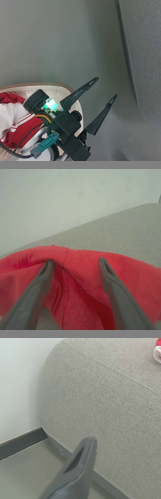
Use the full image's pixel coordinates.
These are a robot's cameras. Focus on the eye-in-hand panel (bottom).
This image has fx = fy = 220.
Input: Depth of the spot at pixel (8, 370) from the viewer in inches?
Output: approx. 20.9 inches
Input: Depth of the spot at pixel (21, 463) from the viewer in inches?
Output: approx. 23.5 inches
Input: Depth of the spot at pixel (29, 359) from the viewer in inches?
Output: approx. 21.5 inches
